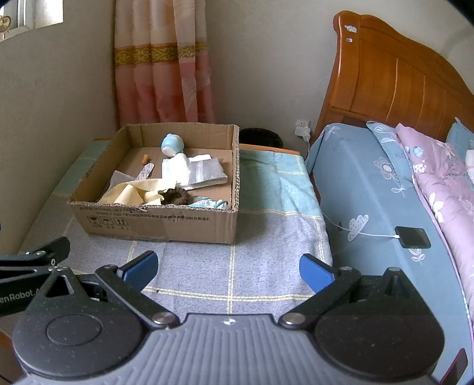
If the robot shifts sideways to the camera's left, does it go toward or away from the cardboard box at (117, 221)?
toward
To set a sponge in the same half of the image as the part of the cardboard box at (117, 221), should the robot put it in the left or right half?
left
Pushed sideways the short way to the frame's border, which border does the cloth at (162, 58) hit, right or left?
left
